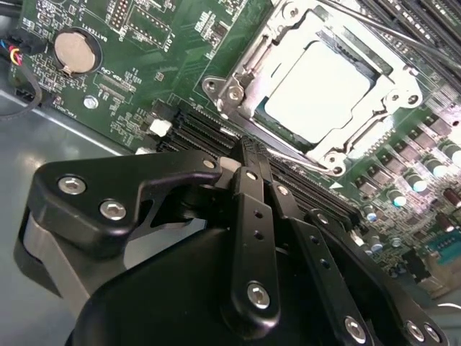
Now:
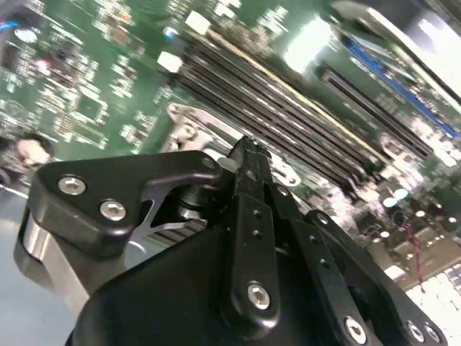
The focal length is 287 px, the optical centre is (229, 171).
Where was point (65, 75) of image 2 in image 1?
out of view
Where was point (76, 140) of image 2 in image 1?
[133, 37]
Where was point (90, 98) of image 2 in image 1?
out of view
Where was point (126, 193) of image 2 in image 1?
on the gripper
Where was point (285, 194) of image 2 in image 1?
on the gripper
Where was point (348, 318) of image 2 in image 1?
on the gripper
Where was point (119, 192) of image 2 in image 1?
on the gripper
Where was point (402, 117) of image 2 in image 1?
out of view
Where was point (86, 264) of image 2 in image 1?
on the gripper
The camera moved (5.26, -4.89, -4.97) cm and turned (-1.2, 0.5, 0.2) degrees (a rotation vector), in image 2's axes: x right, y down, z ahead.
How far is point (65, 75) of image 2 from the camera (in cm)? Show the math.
Same point in image 1: out of view, so can't triangulate
Depth ≈ 15.9 cm
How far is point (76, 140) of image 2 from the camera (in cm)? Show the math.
Same point in image 1: (133, 37)
Lens distortion: small
With the camera's turn undone = (133, 37) rotated by (1.2, -0.5, -0.2) degrees = (129, 30)
Parallax in y = 30 - 140 = -110 px
Pixels from centre = 30 - 171 = -141 px
Depth = (focal length · move down - pixels from centre · move ahead) / parallax = (287 · (-4.89) - (-141) · (-4.97)) / (-110) = (-1403.43 - 700.77) / (-110) = -2104.2 / (-110) = 19.1 cm
